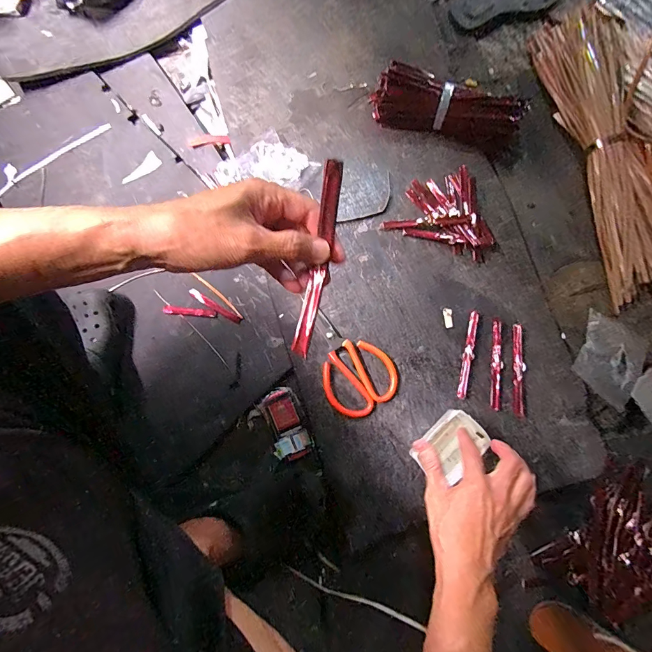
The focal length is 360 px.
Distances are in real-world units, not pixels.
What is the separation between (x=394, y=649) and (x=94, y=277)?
600mm

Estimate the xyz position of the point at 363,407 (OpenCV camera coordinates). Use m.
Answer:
(0.059, 0.127, 0.564)

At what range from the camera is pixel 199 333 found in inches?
24.28

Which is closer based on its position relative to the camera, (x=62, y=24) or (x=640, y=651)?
(x=640, y=651)

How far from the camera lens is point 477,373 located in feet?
1.844

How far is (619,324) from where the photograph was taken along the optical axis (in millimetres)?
587

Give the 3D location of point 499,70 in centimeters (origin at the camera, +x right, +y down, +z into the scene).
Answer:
(33.6, -49.4, 69.7)

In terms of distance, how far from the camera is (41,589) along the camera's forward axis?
0.196m

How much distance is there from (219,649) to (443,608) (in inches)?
7.97

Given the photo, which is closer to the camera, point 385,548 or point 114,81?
point 385,548

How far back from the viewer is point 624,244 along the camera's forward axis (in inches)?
23.99

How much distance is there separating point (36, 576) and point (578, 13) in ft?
3.412

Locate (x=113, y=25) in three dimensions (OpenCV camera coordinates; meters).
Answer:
(-0.439, -0.619, 0.743)

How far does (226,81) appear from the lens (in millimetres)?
687

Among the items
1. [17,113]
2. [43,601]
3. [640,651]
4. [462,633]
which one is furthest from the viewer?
[17,113]

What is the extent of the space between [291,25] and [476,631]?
0.957 meters

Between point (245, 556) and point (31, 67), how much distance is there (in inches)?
36.68

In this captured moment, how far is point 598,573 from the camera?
0.514 m

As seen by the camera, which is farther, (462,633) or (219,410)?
(219,410)

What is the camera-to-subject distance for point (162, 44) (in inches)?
28.74

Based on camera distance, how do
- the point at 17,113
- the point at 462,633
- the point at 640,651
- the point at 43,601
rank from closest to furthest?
1. the point at 43,601
2. the point at 462,633
3. the point at 640,651
4. the point at 17,113

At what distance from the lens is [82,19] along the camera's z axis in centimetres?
73.6

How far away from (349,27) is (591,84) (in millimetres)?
454
